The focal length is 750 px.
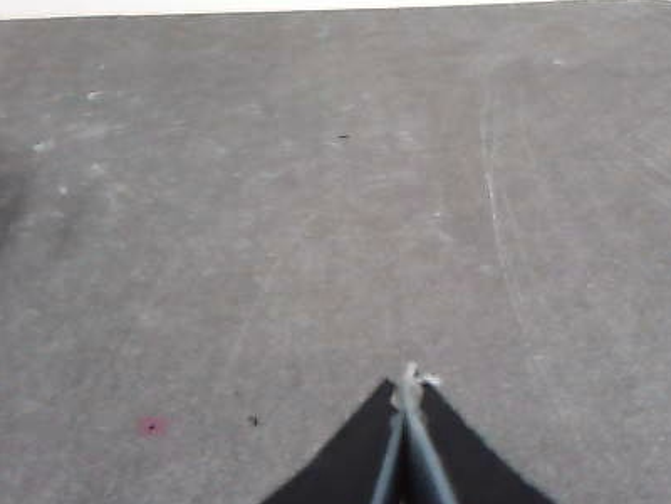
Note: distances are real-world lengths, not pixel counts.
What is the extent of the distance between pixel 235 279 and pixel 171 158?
13.8 centimetres

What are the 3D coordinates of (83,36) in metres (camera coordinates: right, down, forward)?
(-0.212, -0.183, 0.668)

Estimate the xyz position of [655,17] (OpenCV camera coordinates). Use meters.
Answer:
(0.307, -0.226, 0.703)

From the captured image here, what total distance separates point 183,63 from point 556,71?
0.965 feet

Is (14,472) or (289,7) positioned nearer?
(14,472)

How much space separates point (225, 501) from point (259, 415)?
39 millimetres

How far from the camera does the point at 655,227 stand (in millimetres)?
390

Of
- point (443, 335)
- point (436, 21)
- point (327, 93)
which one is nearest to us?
point (443, 335)

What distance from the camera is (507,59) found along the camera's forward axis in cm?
61.0

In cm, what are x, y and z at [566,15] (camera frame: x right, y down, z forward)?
(22.1, -22.7, 70.8)

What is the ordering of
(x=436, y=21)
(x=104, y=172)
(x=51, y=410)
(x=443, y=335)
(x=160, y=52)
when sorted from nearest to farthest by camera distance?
(x=51, y=410) < (x=443, y=335) < (x=104, y=172) < (x=160, y=52) < (x=436, y=21)

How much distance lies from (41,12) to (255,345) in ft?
1.675

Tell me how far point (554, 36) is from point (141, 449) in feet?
1.728

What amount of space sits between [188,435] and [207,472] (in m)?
0.019

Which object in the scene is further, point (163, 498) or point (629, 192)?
point (629, 192)

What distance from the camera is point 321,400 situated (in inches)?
11.66

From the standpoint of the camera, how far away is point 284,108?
20.99 inches

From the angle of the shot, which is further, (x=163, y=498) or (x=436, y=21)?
(x=436, y=21)

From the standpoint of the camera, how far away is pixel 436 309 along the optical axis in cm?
34.0

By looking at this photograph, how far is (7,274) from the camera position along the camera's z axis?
0.375 m

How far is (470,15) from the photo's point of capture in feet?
2.330

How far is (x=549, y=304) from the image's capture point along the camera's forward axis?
33.9cm

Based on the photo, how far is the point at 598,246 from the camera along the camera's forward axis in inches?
14.84
